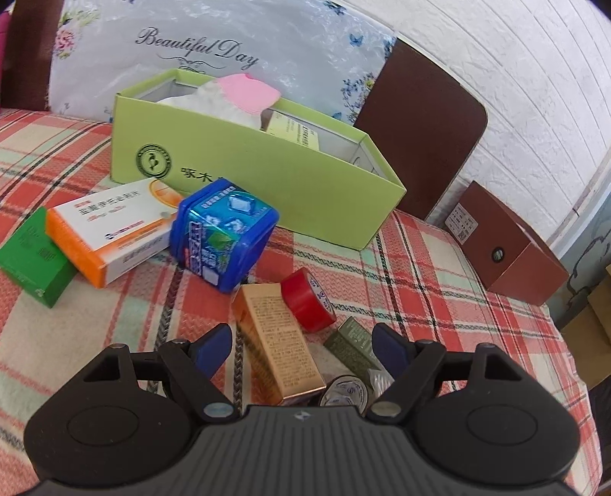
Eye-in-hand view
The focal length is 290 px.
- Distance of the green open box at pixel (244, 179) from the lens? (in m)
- 0.236 m.
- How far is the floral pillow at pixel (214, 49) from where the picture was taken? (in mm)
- 273 mm.
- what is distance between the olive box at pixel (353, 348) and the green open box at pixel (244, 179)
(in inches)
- 6.4 in.
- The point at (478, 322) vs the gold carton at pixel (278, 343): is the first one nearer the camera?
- No.
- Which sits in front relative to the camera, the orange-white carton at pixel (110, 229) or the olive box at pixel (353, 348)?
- The orange-white carton.
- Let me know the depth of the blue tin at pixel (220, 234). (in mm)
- 167 mm.
